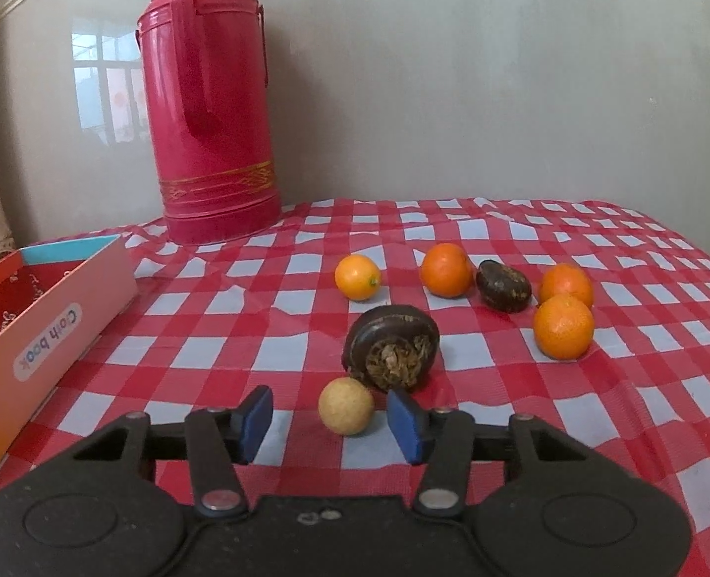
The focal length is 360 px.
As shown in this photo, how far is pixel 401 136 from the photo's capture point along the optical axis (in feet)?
1.587

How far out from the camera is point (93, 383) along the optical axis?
19.1 centimetres

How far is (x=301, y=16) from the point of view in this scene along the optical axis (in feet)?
1.325

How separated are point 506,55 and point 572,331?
0.436 meters

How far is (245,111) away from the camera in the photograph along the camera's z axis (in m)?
0.359

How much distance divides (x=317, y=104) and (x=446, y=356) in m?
0.403

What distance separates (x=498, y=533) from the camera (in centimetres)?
4.5

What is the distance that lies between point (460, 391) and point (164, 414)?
158 millimetres

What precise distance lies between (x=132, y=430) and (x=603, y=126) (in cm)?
66.0

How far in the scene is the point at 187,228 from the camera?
1.267 ft

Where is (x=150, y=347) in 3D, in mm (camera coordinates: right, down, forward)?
(-141, 40, 226)

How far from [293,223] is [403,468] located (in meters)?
0.336

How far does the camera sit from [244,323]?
0.815 feet

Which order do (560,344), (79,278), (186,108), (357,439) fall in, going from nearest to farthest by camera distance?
(357,439), (560,344), (79,278), (186,108)

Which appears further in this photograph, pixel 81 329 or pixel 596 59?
pixel 596 59

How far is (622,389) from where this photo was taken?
0.525 ft

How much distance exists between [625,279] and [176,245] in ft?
1.581

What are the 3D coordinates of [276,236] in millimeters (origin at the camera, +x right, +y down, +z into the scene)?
(-85, -57, 394)

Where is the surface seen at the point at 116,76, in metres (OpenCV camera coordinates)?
(-0.372, -0.348, 0.426)

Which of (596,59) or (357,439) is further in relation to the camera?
(596,59)

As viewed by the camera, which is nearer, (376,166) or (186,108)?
(186,108)

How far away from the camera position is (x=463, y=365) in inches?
7.87

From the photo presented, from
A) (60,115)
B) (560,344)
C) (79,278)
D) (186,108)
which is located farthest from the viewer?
(60,115)
